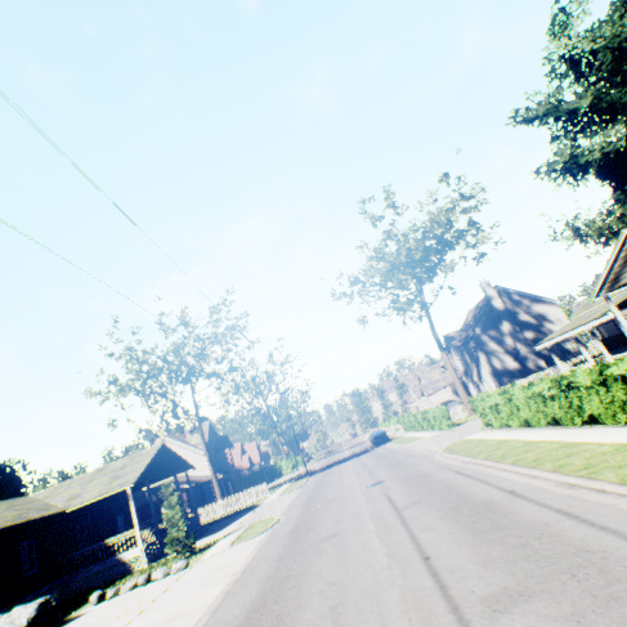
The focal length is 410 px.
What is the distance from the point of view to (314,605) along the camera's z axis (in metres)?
8.37

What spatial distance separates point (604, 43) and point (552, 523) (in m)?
54.7

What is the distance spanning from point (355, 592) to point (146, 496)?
4446cm

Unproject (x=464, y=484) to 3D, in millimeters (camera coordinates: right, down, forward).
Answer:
(4635, 5317, 13752)

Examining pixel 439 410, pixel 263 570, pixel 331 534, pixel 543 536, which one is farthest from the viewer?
pixel 439 410

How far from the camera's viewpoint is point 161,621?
11.1 m

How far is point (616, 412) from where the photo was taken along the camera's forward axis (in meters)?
13.2

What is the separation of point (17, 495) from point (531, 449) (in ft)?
252

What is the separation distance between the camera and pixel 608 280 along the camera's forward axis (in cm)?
2550

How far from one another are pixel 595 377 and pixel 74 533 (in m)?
29.3

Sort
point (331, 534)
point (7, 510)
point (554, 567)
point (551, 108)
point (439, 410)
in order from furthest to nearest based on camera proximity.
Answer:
point (551, 108) > point (439, 410) > point (7, 510) > point (331, 534) > point (554, 567)

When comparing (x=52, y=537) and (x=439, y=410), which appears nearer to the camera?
(x=52, y=537)

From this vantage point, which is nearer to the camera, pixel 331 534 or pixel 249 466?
pixel 331 534

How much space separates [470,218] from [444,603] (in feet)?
143

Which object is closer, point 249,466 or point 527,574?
point 527,574

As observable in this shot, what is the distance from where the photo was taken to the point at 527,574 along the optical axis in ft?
21.5

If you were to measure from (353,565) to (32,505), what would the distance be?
2504 cm

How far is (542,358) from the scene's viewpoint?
155 ft

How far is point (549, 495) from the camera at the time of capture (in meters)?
9.74

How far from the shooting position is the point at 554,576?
20.5 feet

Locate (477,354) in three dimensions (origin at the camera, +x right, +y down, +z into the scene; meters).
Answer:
(19.66, 4.82, 52.67)

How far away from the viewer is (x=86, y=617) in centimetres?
1587

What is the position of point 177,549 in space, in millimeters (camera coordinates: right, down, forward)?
(-6831, 11531, 20554)
